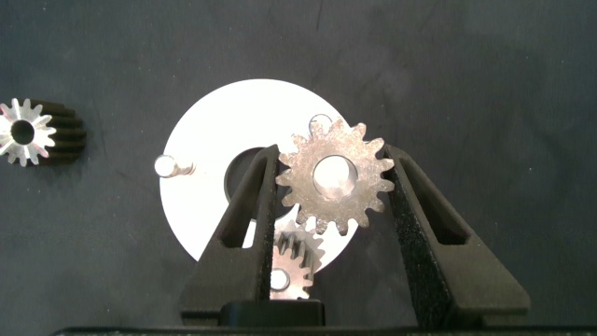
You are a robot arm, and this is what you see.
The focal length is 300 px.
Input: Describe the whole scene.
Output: Two dark gripper fingers hold a metal gear above a round white plate with upright pins, on a dark surface. Another gear sits on the plate near the bottom. A third gear lies on the surface to the left of the plate.
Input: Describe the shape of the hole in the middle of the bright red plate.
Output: The plate is white rather than red, and the hole in its middle looks round.
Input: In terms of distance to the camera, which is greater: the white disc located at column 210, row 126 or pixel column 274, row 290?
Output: the white disc located at column 210, row 126
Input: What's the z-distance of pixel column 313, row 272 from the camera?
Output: 19.8 centimetres
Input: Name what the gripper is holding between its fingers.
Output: A metal gear
